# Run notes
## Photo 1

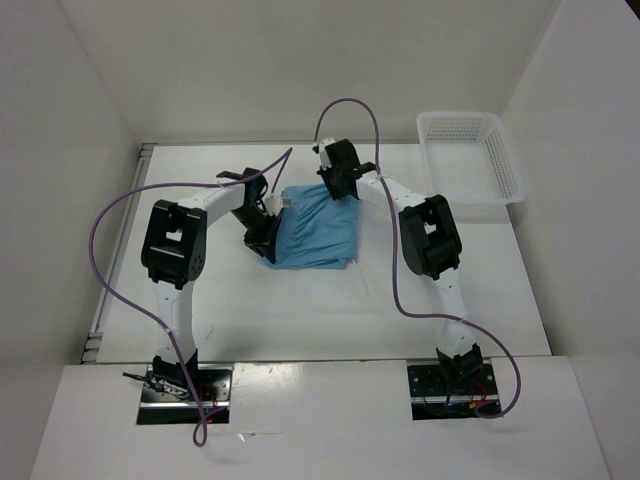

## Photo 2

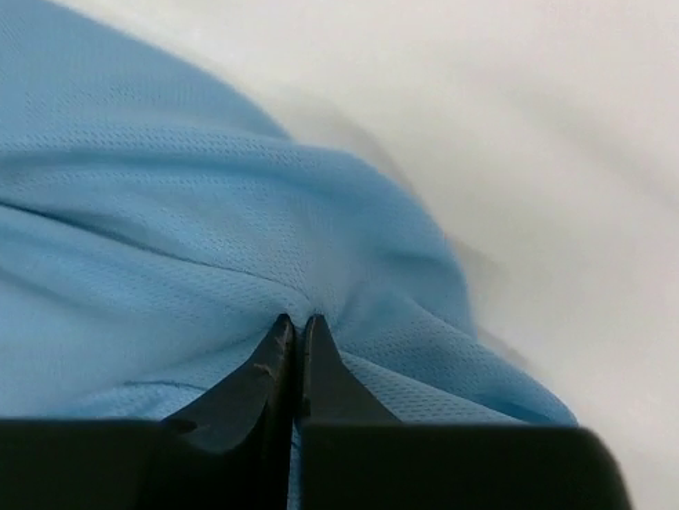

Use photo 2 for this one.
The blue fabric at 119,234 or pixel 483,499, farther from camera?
The blue fabric at 119,234

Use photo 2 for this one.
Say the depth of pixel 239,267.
15.6 centimeters

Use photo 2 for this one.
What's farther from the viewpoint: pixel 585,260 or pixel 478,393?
Pixel 585,260

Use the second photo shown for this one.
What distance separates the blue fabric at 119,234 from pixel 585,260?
16.2 centimeters

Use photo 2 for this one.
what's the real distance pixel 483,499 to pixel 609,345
20.1 centimeters

